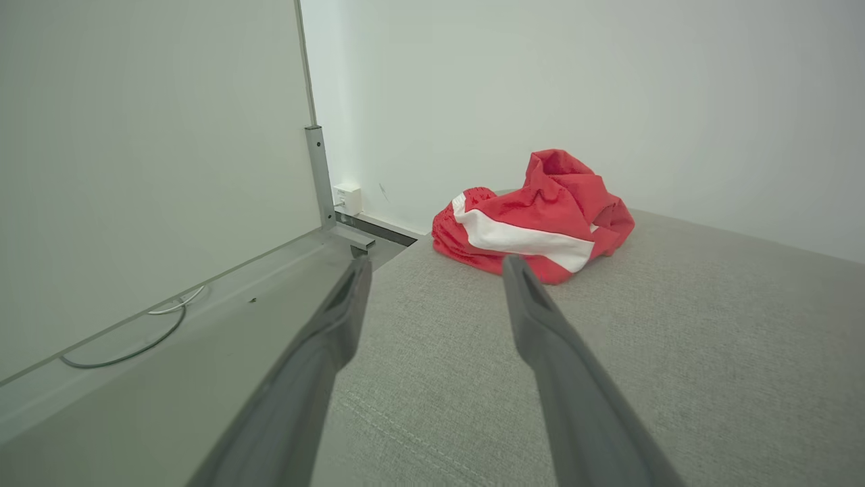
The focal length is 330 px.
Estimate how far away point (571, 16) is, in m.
0.589
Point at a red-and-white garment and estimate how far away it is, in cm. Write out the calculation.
Position in the image: (540, 209)
Edge pixels: (466, 264), (604, 183)
Apparent span = √((604 - 466)² + (264 - 183)²) = 160 px
Actual span ≈ 16.5 cm
Depth = focal length × actual span / apparent span = 330 × 16.5 / 160 = 34.0 cm
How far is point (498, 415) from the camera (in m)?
0.229
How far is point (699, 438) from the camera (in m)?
0.204
